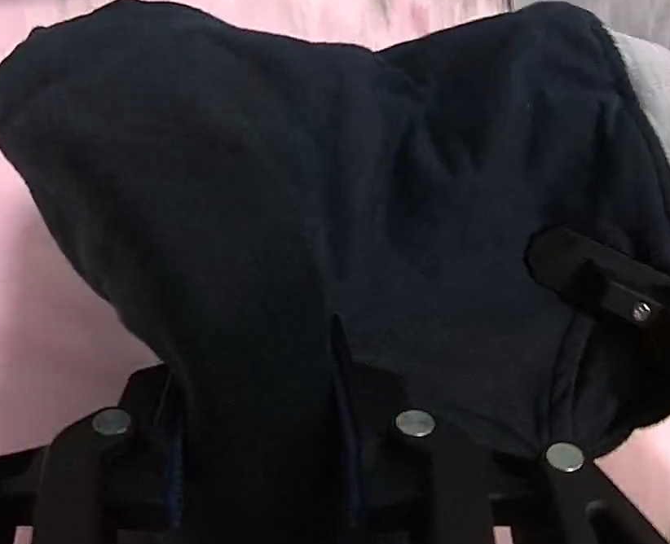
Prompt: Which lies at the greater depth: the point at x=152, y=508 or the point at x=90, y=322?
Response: point at x=90, y=322

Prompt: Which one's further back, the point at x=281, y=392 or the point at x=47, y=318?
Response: point at x=47, y=318

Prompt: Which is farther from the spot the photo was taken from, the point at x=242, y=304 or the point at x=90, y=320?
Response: point at x=90, y=320

